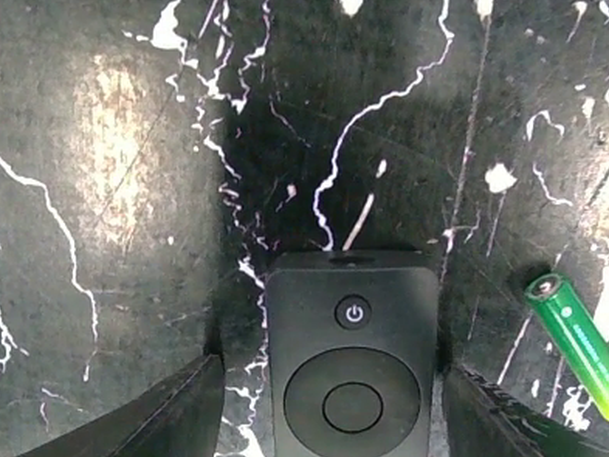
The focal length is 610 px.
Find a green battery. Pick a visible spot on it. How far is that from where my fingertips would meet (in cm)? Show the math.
Where the fingertips would meet: at (330, 372), depth ≈ 14.9 cm
Green battery: at (584, 349), depth ≈ 14.2 cm
Forward = object depth − fingertip depth = 14.2 − 14.9 = -0.7 cm
Right of the fingertips ≈ 6.0 cm
Down from the fingertips ≈ -0.6 cm
Distance = √(forward² + right² + down²) = √((-0.7)² + 6.0² + (-0.6)²) = 6.1 cm
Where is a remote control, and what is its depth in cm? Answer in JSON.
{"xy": [352, 451], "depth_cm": 14.6}
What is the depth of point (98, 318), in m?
0.145
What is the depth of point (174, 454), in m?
0.107
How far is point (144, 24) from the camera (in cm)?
11.9
